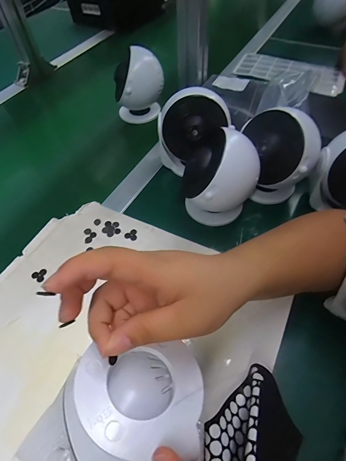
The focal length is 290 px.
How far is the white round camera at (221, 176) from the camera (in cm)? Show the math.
Endpoints: (221, 128), (221, 226)
Real span ≈ 13.3 cm
Span in the image = 226 − 128 = 98 px
Distance from the camera = focal length × real span ÷ span in the image = 290 × 13.3 ÷ 98 = 39.4 cm
